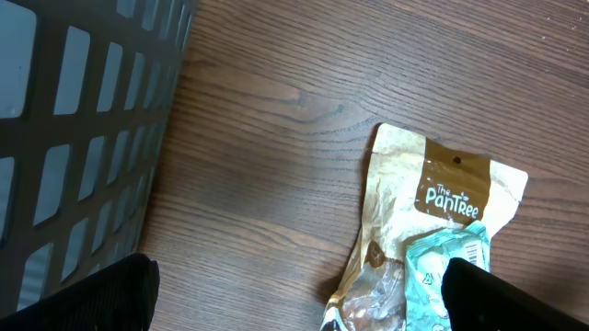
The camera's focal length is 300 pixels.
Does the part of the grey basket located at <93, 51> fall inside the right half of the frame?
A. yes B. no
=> B
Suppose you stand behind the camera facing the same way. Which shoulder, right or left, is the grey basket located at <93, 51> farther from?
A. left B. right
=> B
